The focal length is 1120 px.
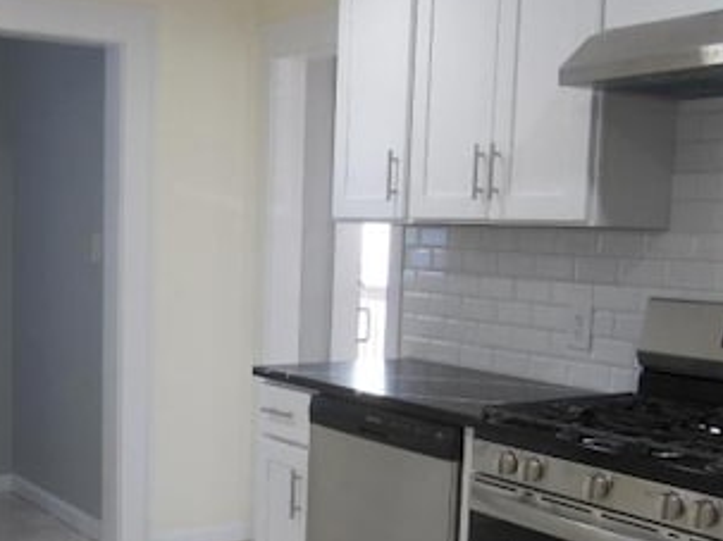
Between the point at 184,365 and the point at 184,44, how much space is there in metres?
1.32

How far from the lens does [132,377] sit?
4.49 meters

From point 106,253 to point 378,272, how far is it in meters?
1.20

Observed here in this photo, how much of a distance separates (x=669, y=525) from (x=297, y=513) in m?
1.43

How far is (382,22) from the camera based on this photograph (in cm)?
361

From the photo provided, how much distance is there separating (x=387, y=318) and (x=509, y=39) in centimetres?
120

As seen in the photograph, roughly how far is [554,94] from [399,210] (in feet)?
2.21

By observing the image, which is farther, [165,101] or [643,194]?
[165,101]

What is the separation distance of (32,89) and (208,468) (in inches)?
78.9

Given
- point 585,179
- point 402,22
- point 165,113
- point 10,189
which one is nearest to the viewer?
point 585,179

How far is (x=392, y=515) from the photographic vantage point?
301 centimetres

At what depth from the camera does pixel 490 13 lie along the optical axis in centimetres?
325

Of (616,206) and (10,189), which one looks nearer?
(616,206)

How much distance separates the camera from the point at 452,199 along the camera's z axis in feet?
11.0

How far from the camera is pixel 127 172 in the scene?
4444 mm

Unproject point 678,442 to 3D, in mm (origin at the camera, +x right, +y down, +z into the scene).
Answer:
(662, 364, 2405)

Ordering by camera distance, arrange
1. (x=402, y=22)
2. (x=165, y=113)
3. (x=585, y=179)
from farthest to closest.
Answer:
1. (x=165, y=113)
2. (x=402, y=22)
3. (x=585, y=179)

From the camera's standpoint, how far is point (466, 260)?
3744mm

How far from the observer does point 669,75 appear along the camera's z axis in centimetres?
266

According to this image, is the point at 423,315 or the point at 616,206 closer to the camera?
the point at 616,206

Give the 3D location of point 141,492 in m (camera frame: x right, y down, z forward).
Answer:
(-0.91, 0.92, 4.55)

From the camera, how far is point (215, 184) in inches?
185

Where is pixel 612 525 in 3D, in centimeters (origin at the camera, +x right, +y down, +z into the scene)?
(52, 54, 238)
